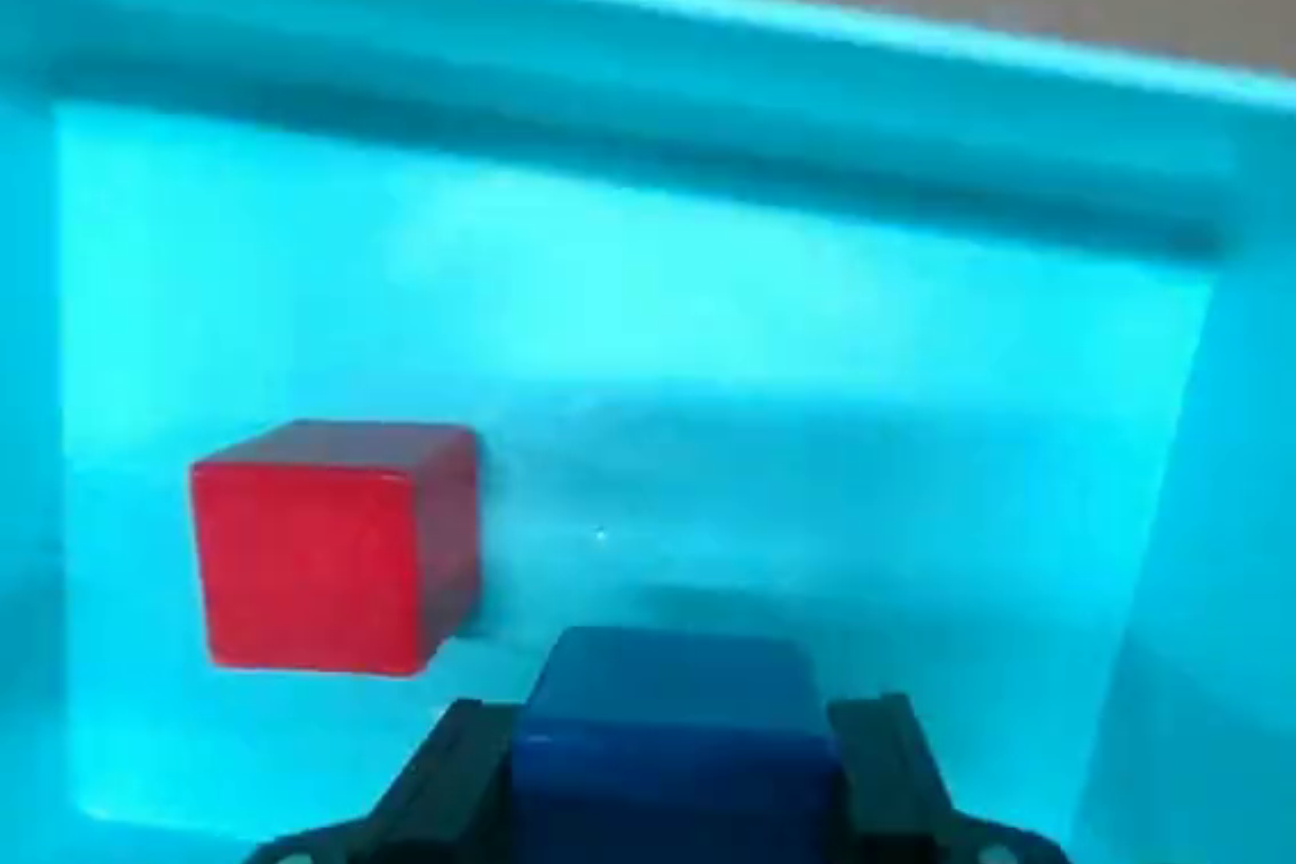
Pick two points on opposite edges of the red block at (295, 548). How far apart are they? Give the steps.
Real span: about 6.5 cm
Opposite edges: (195, 548), (478, 548)
Span in pixels = 478 - 195 = 283 px
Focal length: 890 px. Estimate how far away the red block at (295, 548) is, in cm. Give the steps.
Depth = focal length * real span / span in pixels = 890 * 6.5 / 283 = 20.4 cm
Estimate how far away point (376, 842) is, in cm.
10.2
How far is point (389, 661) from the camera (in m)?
0.195
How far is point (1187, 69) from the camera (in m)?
0.126
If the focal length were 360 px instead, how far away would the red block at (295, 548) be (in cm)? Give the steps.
Depth = focal length * real span / span in pixels = 360 * 6.5 / 283 = 8.3 cm
